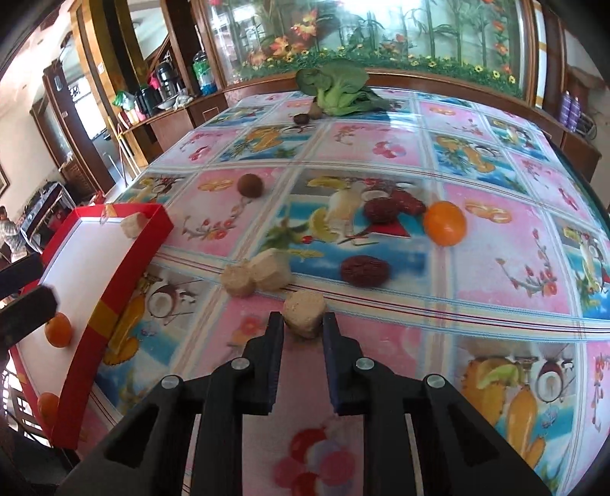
The distance from the camera to the red tray at pixel (114,301) is 14.7 centimeters.
Straight-line distance, the beige banana chunk at pixel (305,312) to the fruit-print tablecloth at pixel (495,275): 13.8 centimeters.
The camera is separated from the beige banana chunk at pixel (305,312) by 11.8 centimeters.
Taking point (442,298) as the reference, point (214,87) is farther away by 94.9 centimeters.
Point (427,373) lies at roughly 10.0 centimeters from the camera.
